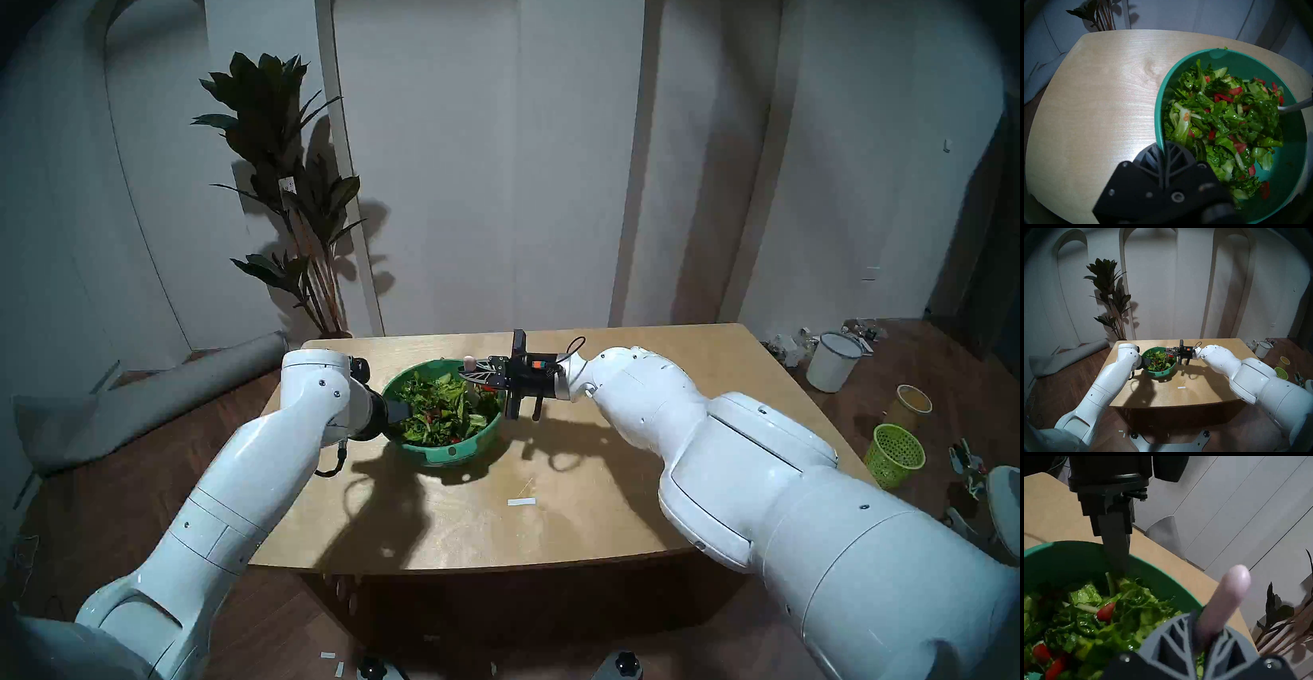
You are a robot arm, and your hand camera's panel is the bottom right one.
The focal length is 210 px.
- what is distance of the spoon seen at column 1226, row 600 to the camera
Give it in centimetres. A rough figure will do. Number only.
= 9
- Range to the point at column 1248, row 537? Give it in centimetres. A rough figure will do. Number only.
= 230
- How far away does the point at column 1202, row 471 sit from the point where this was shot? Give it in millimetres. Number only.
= 2120
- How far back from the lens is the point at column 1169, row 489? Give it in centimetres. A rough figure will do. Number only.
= 222
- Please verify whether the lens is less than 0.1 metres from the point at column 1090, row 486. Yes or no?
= No.
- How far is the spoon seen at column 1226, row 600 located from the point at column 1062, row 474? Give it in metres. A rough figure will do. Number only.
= 2.45
